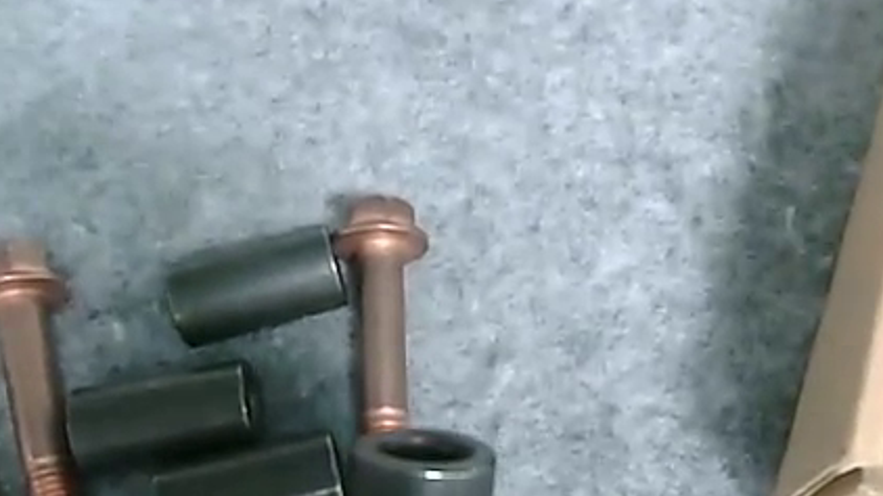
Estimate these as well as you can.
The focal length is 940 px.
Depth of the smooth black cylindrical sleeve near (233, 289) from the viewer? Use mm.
186 millimetres
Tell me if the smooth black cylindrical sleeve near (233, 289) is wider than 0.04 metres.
no
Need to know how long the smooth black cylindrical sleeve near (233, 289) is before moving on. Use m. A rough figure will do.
0.03 metres
